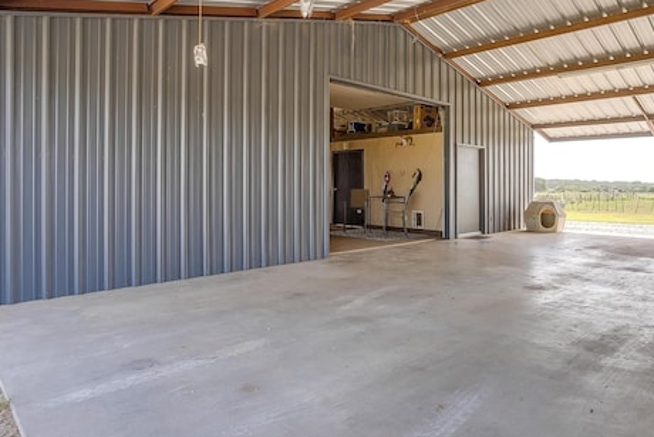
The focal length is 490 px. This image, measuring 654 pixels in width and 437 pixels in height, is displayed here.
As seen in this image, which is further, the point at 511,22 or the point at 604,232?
the point at 604,232

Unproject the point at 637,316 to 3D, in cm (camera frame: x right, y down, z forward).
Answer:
(274, 87, 420)

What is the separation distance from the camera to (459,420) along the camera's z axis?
94.6 inches

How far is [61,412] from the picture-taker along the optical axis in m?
2.66

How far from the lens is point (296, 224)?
282 inches

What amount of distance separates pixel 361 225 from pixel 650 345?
9.24 m

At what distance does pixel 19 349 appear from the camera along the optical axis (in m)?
3.68

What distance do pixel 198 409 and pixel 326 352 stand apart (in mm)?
1032

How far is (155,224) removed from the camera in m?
5.83

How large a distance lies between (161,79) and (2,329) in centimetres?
304

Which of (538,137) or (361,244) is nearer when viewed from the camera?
(361,244)

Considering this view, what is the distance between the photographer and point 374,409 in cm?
255

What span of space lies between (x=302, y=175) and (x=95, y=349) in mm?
4060

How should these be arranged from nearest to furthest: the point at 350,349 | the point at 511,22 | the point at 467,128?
the point at 350,349
the point at 511,22
the point at 467,128

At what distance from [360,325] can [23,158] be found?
3.67m

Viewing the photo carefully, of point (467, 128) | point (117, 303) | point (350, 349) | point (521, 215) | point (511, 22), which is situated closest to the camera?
point (350, 349)

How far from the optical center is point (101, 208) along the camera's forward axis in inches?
215

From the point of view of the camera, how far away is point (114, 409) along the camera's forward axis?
8.74ft

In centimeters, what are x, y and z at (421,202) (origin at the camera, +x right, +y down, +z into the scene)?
(217, -36, 1109)

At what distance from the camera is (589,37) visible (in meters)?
8.35

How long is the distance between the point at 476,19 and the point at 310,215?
15.2ft

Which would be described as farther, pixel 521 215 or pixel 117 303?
pixel 521 215

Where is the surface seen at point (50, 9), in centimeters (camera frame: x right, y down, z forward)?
(-278, -212, 510)
